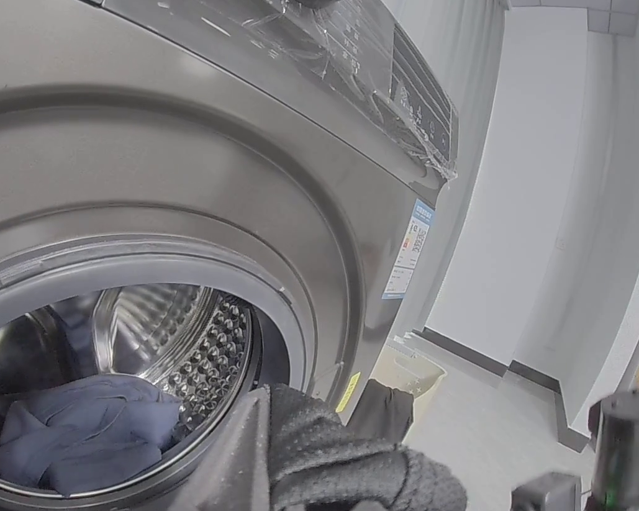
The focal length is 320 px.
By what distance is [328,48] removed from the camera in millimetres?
161

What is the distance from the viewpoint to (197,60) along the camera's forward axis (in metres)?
0.119

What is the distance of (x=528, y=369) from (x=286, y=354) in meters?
2.576

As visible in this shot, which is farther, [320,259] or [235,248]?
[320,259]

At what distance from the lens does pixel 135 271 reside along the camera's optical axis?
13.9 cm

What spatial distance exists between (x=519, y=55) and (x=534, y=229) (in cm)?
138.4

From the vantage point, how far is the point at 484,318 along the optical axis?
7.278ft

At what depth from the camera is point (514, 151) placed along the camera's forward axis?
215.1 cm

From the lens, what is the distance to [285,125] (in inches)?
6.73

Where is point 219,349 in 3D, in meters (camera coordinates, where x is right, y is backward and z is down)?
(-0.164, -0.516, 0.161)

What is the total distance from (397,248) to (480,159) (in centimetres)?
237.2

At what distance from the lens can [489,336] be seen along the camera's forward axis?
7.192 ft

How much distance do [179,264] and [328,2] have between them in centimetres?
16.0

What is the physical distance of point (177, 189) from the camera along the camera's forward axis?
150 mm

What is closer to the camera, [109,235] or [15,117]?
[15,117]

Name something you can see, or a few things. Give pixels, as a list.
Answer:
- dark grey garment [367,480]

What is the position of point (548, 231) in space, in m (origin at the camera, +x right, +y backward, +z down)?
(1.604, -2.034, -0.135)
